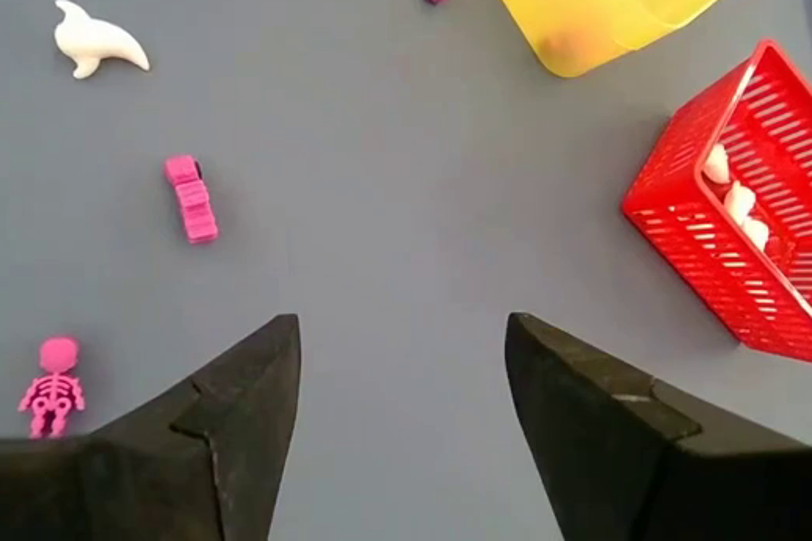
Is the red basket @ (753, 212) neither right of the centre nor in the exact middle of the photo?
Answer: no
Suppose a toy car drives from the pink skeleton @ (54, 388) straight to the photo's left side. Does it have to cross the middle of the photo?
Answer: no
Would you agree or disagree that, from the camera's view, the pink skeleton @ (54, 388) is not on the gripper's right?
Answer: agree
